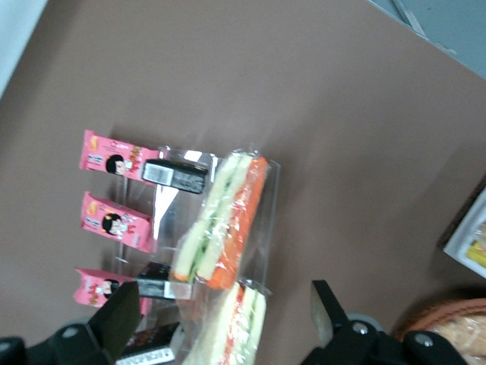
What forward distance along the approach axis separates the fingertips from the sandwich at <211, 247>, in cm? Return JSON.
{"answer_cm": 8.9}
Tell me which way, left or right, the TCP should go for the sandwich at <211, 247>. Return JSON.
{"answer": "left"}
